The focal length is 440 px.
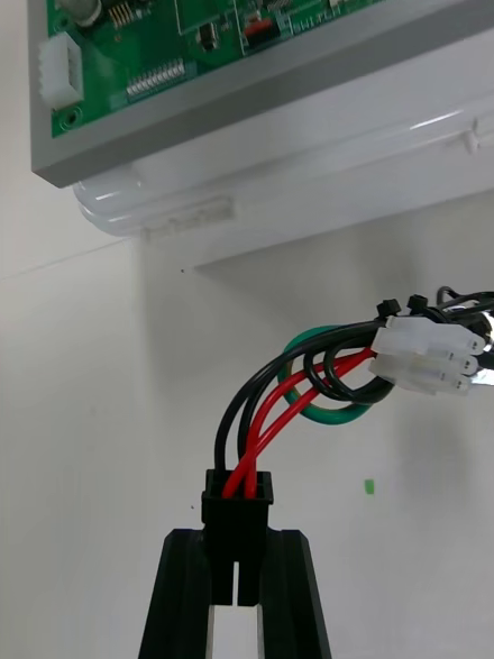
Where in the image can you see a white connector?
(429, 356)

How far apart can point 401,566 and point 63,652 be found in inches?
8.92

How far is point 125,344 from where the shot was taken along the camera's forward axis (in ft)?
1.04

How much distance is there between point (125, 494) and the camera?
11.73 inches

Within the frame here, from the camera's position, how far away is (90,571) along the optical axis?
0.29 metres

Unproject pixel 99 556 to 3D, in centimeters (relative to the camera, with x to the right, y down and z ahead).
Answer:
(-9.9, 15.2, 29.2)

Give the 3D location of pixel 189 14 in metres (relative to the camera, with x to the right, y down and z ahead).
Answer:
(-0.019, -0.106, 0.147)

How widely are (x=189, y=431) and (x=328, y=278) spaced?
0.442 feet

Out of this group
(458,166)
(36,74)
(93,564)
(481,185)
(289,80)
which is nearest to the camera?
(289,80)

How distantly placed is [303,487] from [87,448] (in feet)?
0.51

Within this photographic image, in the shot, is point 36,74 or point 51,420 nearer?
point 36,74

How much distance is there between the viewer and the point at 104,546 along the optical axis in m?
0.29

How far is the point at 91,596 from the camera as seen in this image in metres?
0.29

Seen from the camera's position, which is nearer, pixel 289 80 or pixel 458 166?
pixel 289 80

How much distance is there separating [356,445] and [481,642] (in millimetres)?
113

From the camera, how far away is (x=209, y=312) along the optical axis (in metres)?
0.30

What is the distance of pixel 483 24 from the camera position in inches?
4.93

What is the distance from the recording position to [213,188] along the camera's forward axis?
19.3 centimetres
